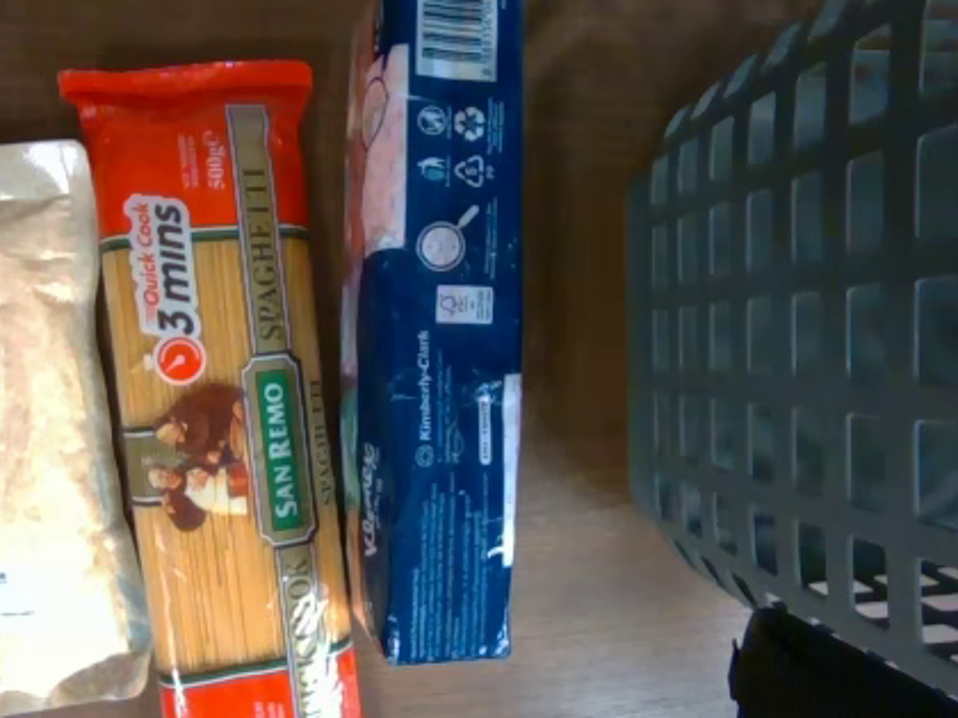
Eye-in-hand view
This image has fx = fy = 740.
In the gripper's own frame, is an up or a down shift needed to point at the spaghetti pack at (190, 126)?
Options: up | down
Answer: up
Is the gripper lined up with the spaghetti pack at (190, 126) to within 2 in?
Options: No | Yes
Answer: No
